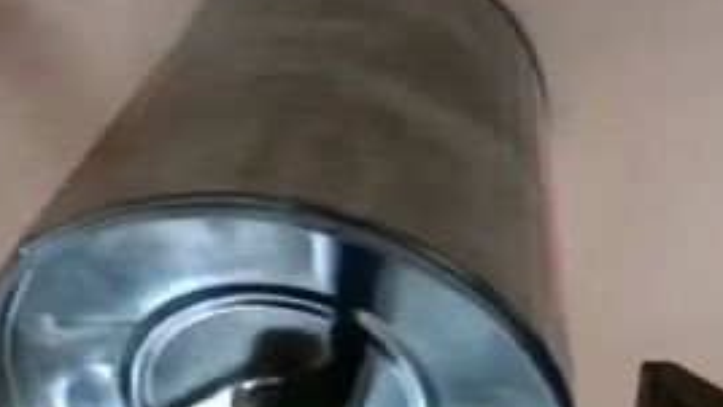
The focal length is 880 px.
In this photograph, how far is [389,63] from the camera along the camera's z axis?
4.83 inches

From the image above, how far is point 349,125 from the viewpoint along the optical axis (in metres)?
0.106

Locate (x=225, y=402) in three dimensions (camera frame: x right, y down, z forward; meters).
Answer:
(-0.017, 0.025, 0.108)

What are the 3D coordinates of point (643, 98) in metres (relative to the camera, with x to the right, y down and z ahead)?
(0.057, -0.021, 0.175)

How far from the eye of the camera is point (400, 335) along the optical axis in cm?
10.0

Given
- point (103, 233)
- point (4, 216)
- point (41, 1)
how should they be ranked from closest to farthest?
point (103, 233), point (41, 1), point (4, 216)

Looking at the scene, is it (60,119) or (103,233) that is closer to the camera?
(103,233)

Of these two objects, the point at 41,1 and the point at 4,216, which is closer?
the point at 41,1

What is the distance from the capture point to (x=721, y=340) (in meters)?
0.205

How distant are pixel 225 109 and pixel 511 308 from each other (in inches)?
1.66

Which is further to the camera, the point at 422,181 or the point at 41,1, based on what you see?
the point at 41,1

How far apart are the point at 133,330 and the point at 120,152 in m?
0.021

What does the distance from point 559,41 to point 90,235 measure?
0.108 metres

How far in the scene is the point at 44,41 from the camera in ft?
0.596

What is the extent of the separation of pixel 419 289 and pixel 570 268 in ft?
0.367

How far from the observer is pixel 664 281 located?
19.8cm

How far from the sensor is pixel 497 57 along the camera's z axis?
149 mm

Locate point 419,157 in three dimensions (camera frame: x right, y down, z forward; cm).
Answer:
(0.7, -0.5, 10.6)

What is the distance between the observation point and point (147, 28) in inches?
7.00

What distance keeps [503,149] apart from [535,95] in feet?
0.150

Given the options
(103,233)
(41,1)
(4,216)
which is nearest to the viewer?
(103,233)

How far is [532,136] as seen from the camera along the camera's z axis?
0.145 m

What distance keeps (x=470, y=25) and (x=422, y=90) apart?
0.034 meters
